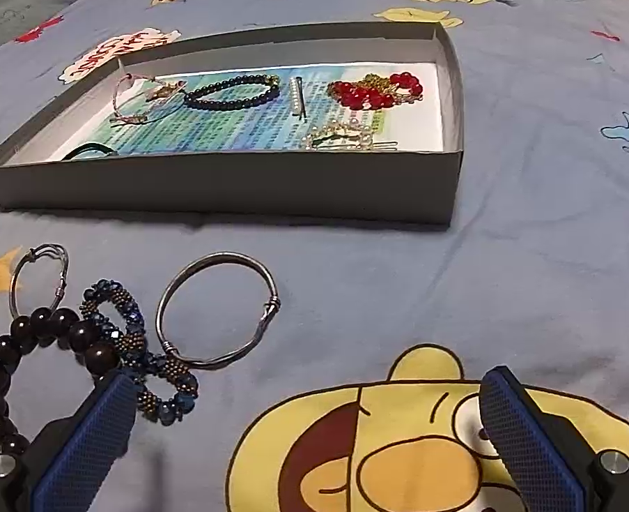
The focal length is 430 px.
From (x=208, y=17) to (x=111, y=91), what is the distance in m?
0.243

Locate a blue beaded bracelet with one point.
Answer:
(128, 316)

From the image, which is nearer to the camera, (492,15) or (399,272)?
(399,272)

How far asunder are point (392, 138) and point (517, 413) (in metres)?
0.174

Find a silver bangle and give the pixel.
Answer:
(267, 312)

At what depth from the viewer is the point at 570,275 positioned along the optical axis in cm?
14.6

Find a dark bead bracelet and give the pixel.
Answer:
(233,93)

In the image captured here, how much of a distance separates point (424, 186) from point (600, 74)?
10.69 inches

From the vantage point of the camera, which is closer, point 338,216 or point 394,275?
point 394,275

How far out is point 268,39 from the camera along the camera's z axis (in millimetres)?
316

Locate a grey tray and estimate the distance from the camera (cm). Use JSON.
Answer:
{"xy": [226, 190], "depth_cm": 18.9}

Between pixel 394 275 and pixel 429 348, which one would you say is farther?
pixel 394 275

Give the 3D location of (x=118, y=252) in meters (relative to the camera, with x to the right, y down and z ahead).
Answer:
(-0.095, -0.002, 0.193)

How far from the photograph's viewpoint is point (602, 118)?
0.235 m

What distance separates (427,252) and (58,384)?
0.538 ft

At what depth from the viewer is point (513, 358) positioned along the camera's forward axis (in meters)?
0.129

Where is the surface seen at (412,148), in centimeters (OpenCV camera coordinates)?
(5.2, -5.7, 21.9)

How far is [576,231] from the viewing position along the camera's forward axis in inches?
6.58

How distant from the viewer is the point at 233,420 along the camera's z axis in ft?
0.441

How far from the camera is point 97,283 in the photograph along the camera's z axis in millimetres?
177

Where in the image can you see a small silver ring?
[62,281]

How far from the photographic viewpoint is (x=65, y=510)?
0.205 feet
